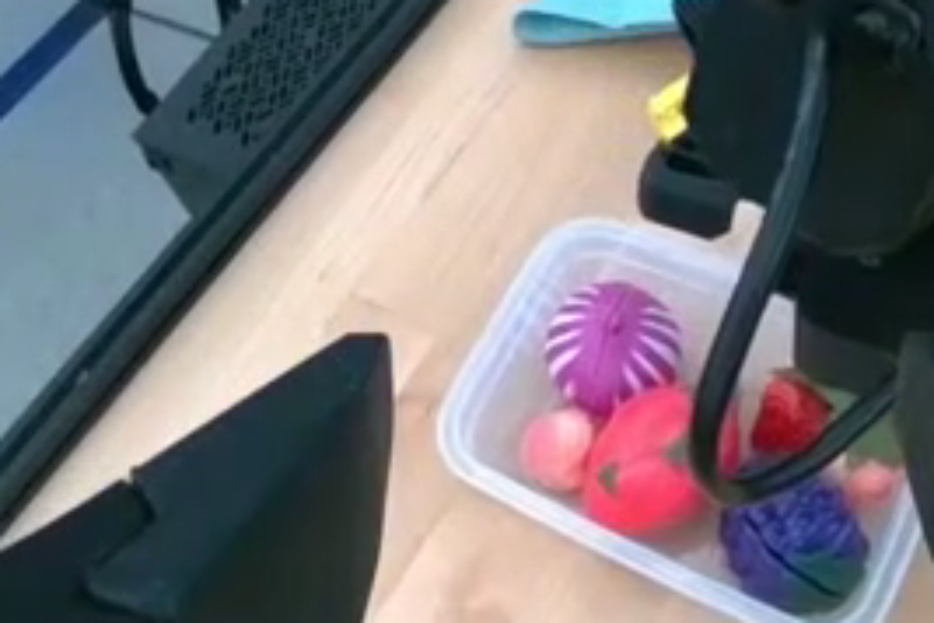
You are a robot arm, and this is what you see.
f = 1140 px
The purple-and-white striped ball: how wide? A rough figure will do. Tell me briefly. Something like 5 cm.
At what distance from the camera does the purple-and-white striped ball appear? A rough figure will do. Tell me briefly. Roughly 45 cm.
What is the Euclidean distance between the small pink fruit located at (561,432) and the purple-and-white striped ball located at (617,337)? A rough figure will do. Tell me briefly. 4 cm or so.
